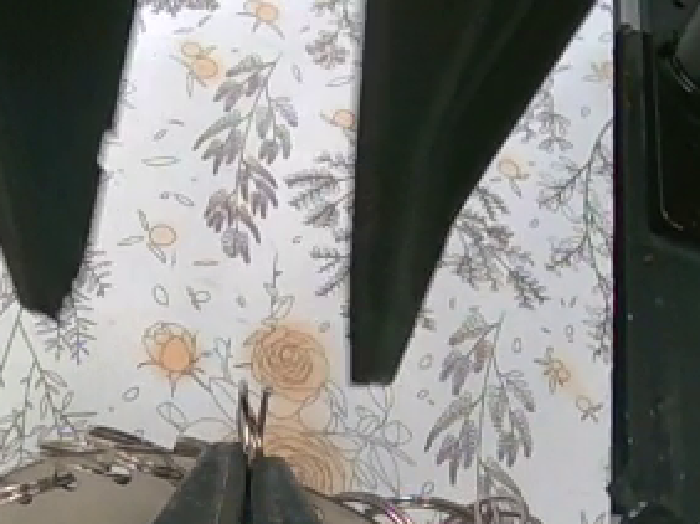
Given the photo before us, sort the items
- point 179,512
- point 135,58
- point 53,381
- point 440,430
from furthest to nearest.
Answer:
point 135,58 > point 440,430 > point 53,381 > point 179,512

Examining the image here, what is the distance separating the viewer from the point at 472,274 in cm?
36.7

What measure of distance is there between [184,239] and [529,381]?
0.130m

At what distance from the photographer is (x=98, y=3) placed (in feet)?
0.512

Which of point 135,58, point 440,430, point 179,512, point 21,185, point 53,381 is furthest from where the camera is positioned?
point 135,58

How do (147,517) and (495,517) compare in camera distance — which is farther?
(495,517)

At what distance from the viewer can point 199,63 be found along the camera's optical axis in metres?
0.397

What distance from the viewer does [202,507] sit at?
11.1 centimetres

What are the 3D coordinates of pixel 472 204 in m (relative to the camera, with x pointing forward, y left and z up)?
(0.389, -0.047, 0.021)

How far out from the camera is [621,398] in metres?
0.353

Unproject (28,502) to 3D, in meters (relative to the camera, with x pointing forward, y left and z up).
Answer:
(0.151, 0.052, -0.039)

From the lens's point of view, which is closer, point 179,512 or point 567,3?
point 179,512

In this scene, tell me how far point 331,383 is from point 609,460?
0.321 ft

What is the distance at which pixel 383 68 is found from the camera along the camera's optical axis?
0.115 meters

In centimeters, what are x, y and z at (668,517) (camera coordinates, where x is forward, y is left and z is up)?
(32.7, -10.6, -8.5)

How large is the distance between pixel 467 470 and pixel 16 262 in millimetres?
203

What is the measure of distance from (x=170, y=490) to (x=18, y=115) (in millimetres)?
62

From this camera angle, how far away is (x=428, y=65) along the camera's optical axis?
113 mm

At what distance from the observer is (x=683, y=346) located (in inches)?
14.77

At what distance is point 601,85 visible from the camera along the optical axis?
0.456 metres

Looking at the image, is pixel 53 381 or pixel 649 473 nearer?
pixel 53 381

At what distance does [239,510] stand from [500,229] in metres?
0.284
